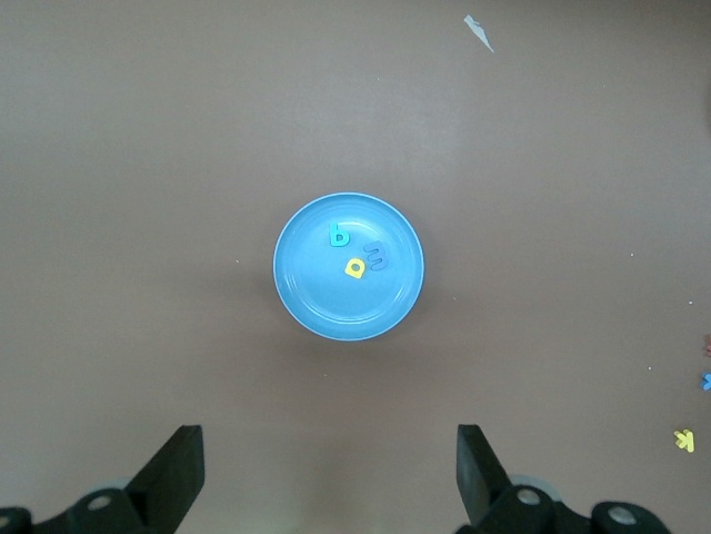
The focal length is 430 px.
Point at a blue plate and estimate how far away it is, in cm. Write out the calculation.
Pixel: (349, 260)
Edges: (273, 266), (423, 266)
Apparent size = 423 - 273 = 150 px
Physical size ≈ 19.7 cm
Distance = focal length * physical size / apparent size = 430 * 19.7 / 150 = 56.5 cm
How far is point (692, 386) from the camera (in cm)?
61.5
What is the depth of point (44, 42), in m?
0.54
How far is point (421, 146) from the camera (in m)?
0.56
